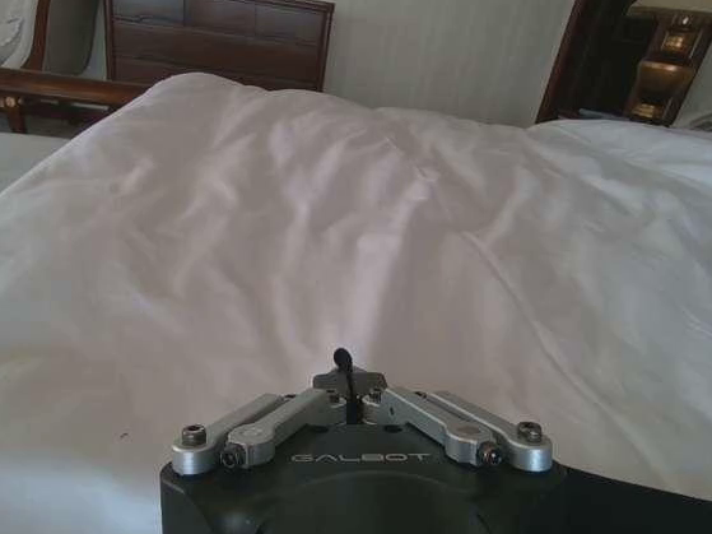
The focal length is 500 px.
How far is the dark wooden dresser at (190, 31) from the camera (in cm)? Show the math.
Actual size: about 113.2 cm
Edge pixels: (106, 24), (328, 45)
Size in the image = sqrt((328 - 106)^2 + (45 - 24)^2) = 223 px
Distance = focal length * actual size / size in the image = 500 * 113.2 / 223 = 253.8 cm
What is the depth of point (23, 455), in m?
0.208
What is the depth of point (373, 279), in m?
0.431
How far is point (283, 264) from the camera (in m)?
0.442
